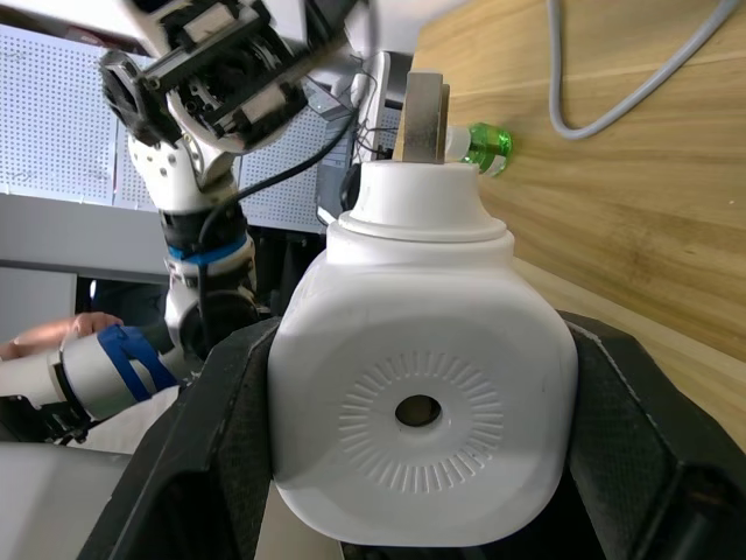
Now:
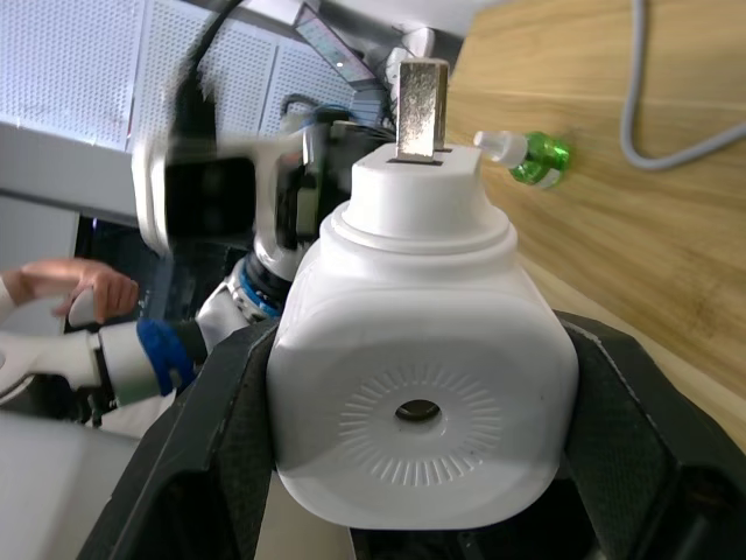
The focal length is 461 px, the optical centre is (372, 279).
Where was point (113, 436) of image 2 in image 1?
[87, 452]
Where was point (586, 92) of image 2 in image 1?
[519, 81]
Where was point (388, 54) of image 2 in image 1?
[351, 81]
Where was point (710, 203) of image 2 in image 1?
[632, 159]
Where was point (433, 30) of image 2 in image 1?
[388, 53]
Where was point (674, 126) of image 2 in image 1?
[594, 96]
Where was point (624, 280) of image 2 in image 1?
[570, 246]
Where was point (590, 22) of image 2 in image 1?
[515, 18]
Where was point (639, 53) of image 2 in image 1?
[557, 36]
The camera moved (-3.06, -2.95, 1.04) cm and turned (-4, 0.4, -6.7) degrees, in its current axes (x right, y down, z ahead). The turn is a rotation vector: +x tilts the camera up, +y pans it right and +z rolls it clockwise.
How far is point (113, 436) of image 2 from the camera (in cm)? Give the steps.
Match in image 1: (87, 452)
Lens distortion: small
Without the rotation = (87, 452) rotated by (4, -0.4, 6.7) degrees = (72, 383)
Parallax in y = 383 - 436 = -53 px
Pixels from centre = 383 - 279 = 104 px
Depth = (focal length * move down - pixels from centre * move ahead) / parallax = (461 * (-2.95) - 104 * 1.04) / (-53) = (-1359.95 - 108.16) / (-53) = -1468.11 / (-53) = 27.7 cm
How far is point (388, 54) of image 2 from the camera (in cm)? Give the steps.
Match in image 1: (351, 81)
Lens distortion: small
Without the rotation = (351, 81) rotated by (4, -0.4, 6.7) degrees = (373, 40)
Parallax in x = 373 - 388 = -15 px
Pixels from centre = 373 - 372 = 1 px
Depth = (focal length * move right - pixels from centre * move ahead) / parallax = (461 * (-3.06) - 1 * 1.04) / (-15) = (-1410.66 - 1.04) / (-15) = -1411.7 / (-15) = 94.1 cm
